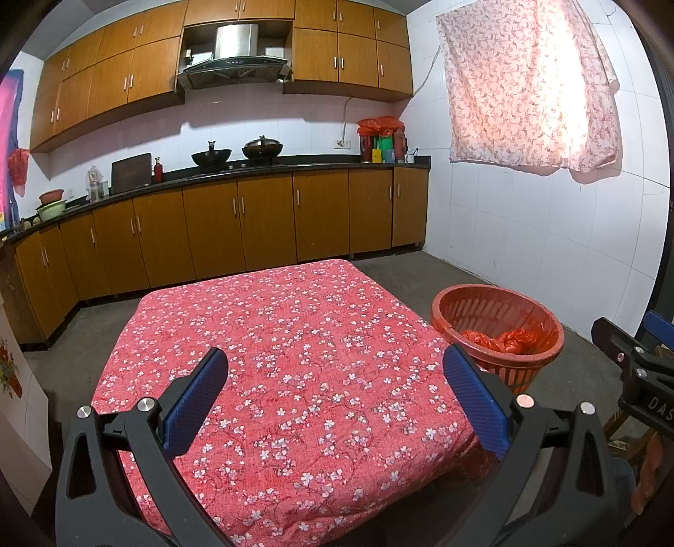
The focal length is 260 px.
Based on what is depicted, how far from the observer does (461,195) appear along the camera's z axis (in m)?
1.712

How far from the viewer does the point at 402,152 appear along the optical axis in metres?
2.123

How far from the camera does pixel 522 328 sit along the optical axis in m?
0.443

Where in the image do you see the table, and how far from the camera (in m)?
(269, 336), 0.382 m

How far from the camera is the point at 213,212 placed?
5.013 feet

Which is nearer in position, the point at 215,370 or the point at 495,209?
the point at 215,370

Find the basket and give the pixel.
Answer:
[497,333]

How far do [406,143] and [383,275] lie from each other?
133.4 centimetres

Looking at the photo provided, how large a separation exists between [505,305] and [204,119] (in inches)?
91.63

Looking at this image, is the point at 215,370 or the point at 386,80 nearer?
the point at 215,370

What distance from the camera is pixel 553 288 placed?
1106mm

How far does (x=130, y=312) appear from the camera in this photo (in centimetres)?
131.4

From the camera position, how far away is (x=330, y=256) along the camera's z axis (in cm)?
196.3

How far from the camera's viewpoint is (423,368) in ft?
0.999

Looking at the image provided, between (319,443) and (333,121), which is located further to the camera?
(333,121)

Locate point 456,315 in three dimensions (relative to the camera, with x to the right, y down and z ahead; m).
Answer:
(0.268, 0.093, 0.533)

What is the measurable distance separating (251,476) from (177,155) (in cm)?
228.4

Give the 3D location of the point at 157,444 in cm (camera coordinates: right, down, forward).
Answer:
(-4.8, 4.6, 4.5)

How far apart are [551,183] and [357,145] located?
175.1cm
